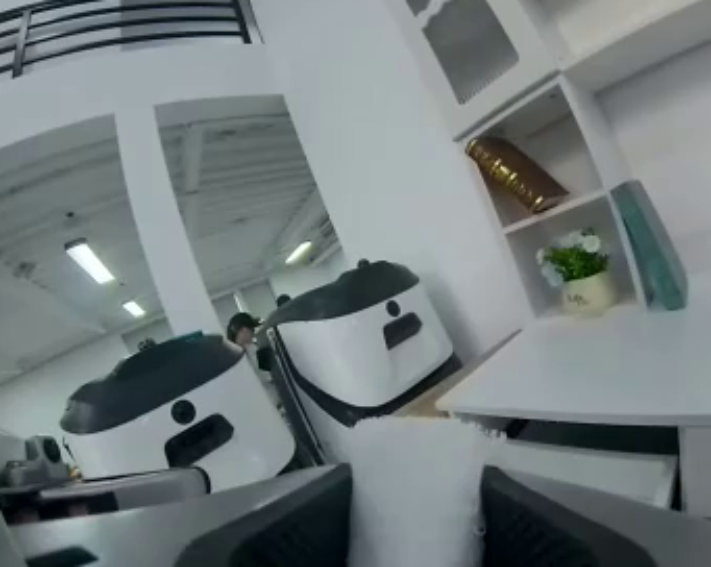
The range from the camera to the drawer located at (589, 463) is 0.342 m.
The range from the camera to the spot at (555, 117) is 0.639 m.
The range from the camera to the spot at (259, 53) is 1.935 m.
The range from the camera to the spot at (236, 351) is 0.847 m.
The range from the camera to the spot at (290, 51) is 1.710 m.
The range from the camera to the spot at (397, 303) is 1.004 m.
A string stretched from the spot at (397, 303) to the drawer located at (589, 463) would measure 0.725 m.
